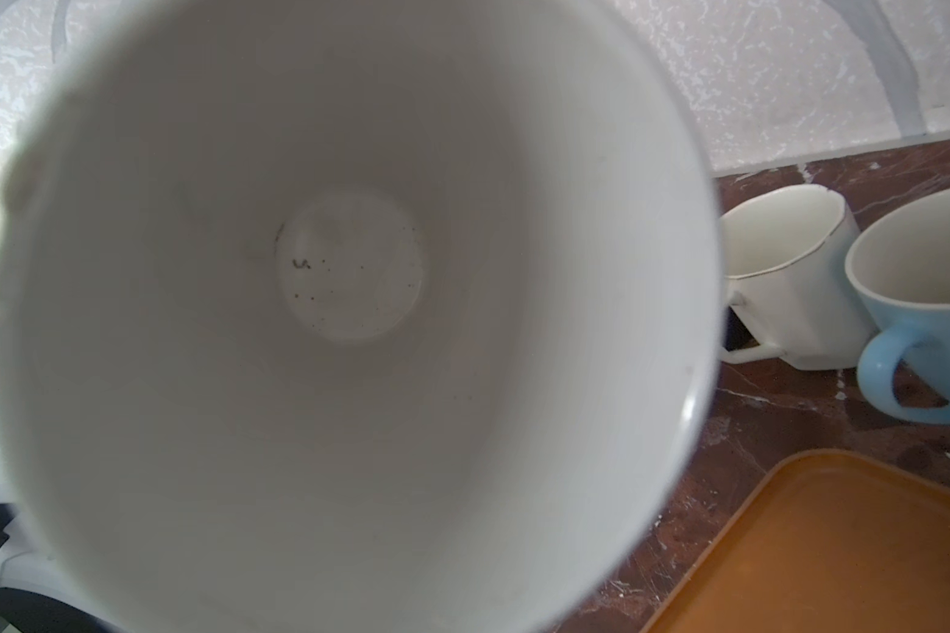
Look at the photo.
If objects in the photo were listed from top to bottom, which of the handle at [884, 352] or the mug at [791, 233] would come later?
the handle

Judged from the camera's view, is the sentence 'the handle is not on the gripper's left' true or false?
true

